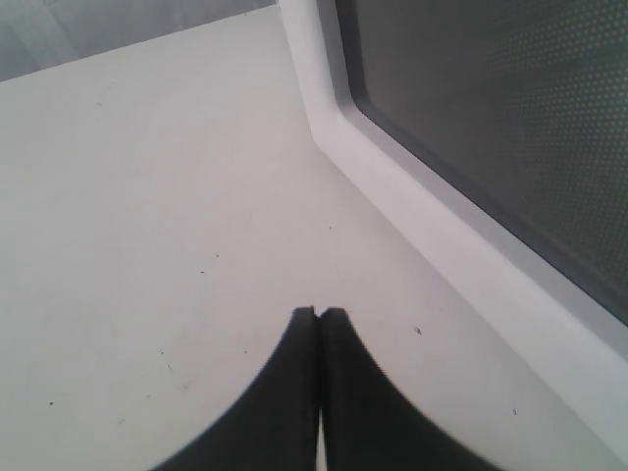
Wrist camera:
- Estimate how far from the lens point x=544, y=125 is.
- Somewhere near 16.9 centimetres.
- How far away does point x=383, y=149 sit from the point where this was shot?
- 28.0 centimetres, roughly.
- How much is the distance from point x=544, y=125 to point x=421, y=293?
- Just about 12.9 centimetres.
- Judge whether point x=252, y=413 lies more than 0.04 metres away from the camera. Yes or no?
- yes
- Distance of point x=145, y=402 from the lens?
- 25.3 centimetres.
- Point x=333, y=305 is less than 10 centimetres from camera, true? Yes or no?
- no
